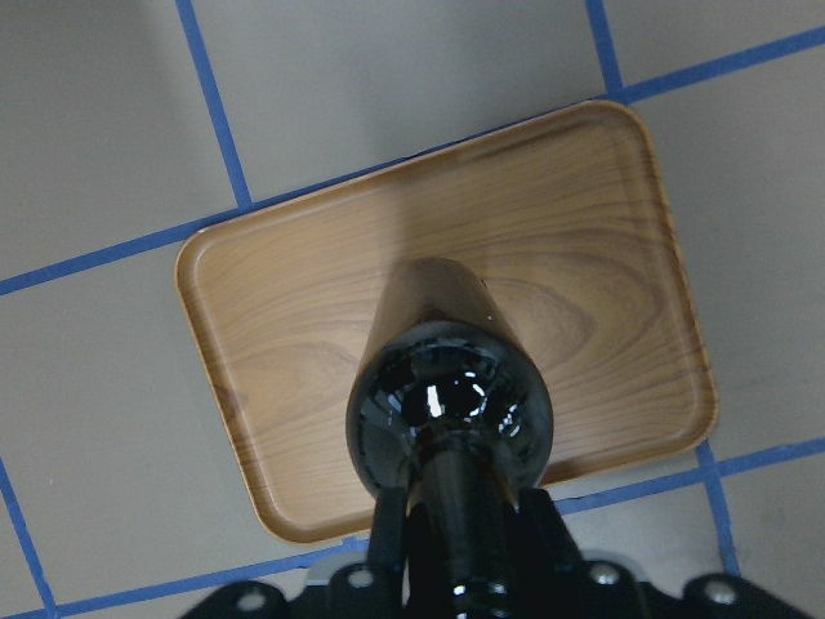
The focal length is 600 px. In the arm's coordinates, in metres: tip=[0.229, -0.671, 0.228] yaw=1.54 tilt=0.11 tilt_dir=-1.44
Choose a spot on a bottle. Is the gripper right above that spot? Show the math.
Bottle: at (451, 408)
Spot straight below the gripper: (473, 356)
Gap right in the image ≈ -0.005 m
Gap up in the image ≈ 0.023 m (as if seen from straight overhead; perspective puts the point's pixel below the landing spot)
Image right, in the arm's axes = (cos(yaw), sin(yaw)) = (cos(1.54), sin(1.54)) = (0.031, 1.000)
Image up, in the arm's axes = (-sin(yaw), cos(yaw)) = (-1.000, 0.031)
Move = gap right * image right + gap up * image up = -0.005 * (0.031, 1.000) + 0.023 * (-1.000, 0.031) = (-0.023, -0.004) m
Target = tip + move = (0.229, -0.671) + (-0.023, -0.004) = (0.206, -0.675) m
Distance to move = sqrt((-0.023)^2 + (-0.004)^2) = 0.023 m
Lined up (within 0.02 m)? 0.023 >= 0.02, so no
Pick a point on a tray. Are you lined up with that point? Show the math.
Tray: at (566, 258)
Spot straight below the gripper: (473, 356)
Gap right in the image ≈ 0.057 m
Gap up in the image ≈ 0.063 m
Image right, in the arm's axes = (cos(yaw), sin(yaw)) = (cos(1.54), sin(1.54)) = (0.031, 1.000)
Image up, in the arm's axes = (-sin(yaw), cos(yaw)) = (-1.000, 0.031)
Move = gap right * image right + gap up * image up = 0.057 * (0.031, 1.000) + 0.063 * (-1.000, 0.031) = (-0.061, 0.059) m
Target = tip + move = (0.229, -0.671) + (-0.061, 0.059) = (0.168, -0.612) m
Distance to move = sqrt((-0.061)^2 + 0.059^2) = 0.085 m
Lined up (within 0.02 m)? 0.085 >= 0.02, so no
